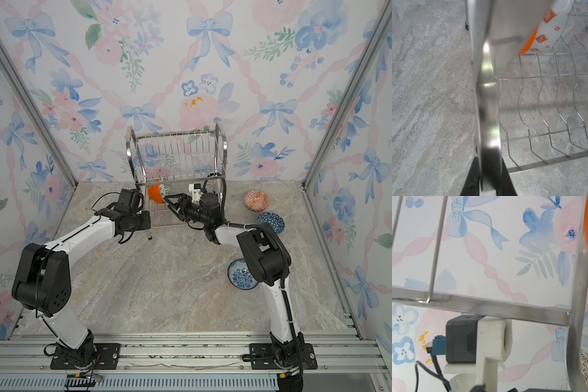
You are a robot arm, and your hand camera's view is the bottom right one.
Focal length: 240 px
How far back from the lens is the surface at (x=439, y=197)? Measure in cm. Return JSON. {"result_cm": 63.6}
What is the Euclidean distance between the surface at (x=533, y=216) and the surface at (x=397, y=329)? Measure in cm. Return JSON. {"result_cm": 42.1}
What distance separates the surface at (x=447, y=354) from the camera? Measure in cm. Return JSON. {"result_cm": 20.0}
